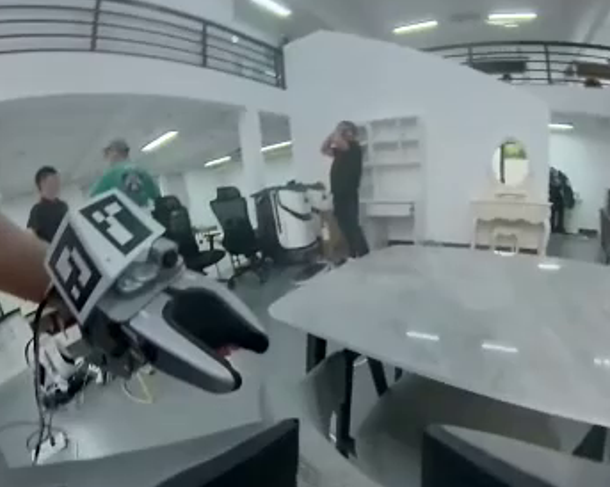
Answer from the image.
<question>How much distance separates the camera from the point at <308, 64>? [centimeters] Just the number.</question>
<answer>414.8</answer>
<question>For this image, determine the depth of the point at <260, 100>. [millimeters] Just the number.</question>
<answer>4078</answer>
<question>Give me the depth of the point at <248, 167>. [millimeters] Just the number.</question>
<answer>4185</answer>
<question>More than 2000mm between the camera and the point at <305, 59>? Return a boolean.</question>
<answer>True</answer>
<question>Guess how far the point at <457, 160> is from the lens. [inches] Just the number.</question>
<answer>126.4</answer>
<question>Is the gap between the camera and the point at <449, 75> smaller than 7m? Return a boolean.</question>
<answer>True</answer>
